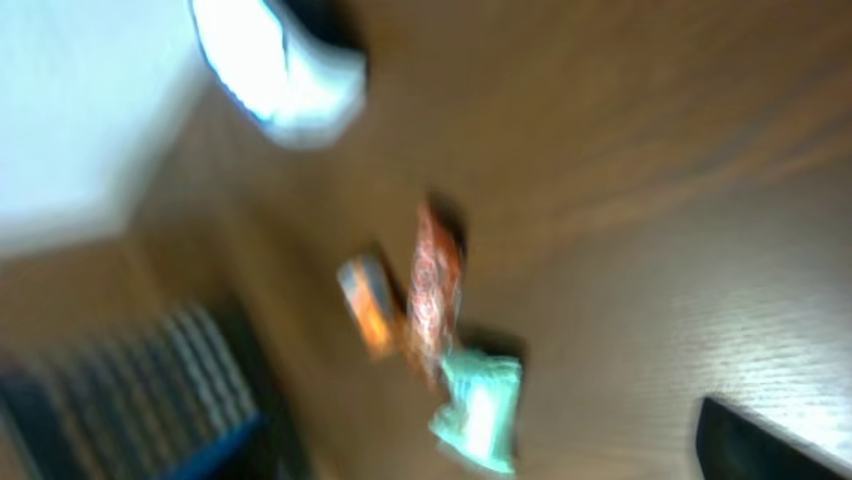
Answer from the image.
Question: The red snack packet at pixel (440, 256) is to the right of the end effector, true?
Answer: no

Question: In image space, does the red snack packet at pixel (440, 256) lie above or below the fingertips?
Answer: above

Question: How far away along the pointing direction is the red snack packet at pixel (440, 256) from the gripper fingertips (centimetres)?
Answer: 29.4cm

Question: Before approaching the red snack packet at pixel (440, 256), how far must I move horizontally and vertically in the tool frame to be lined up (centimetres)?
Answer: left: 3.0cm / down: 8.6cm

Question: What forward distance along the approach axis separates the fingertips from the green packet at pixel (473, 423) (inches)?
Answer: 9.7in

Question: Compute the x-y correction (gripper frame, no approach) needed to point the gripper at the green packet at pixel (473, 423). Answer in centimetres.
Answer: left: 0.2cm / down: 22.0cm

